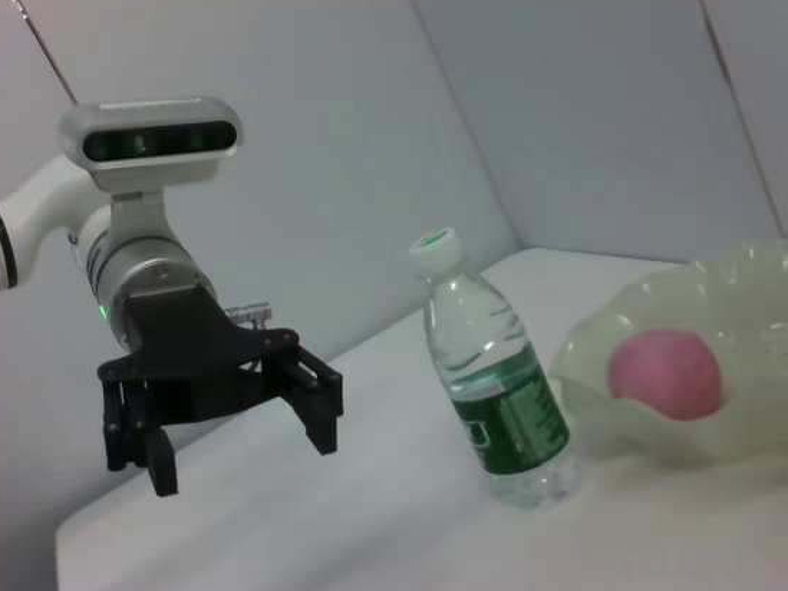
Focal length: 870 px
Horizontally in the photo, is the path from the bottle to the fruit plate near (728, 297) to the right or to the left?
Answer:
Right.
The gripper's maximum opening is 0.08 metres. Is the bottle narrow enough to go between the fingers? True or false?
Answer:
True.
